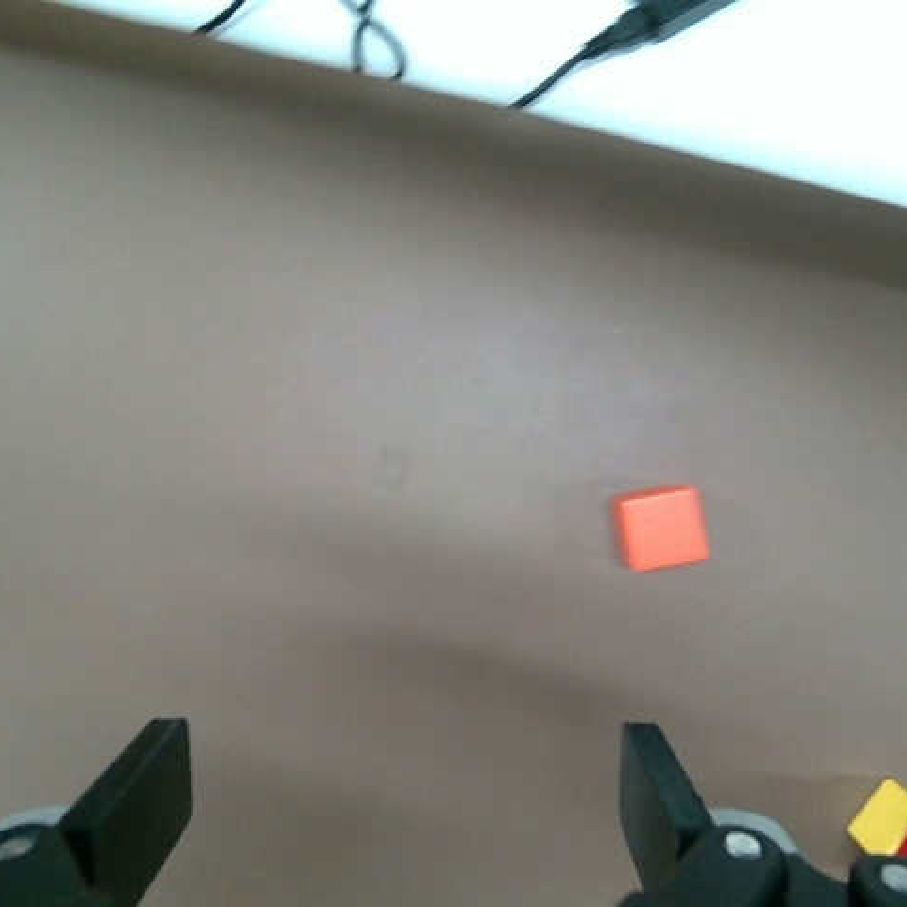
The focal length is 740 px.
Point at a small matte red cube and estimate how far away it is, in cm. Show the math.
Location: (660, 520)
Endpoints: (618, 535), (701, 519)
Size in pixels = √((701 - 618)² + (535 - 519)²) = 85 px
Actual size ≈ 5.5 cm
Depth = focal length · actual size / size in pixels = 740 · 5.5 / 85 = 47.9 cm
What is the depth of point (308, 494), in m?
0.539
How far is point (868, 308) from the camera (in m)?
0.507
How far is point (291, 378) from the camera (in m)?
0.536
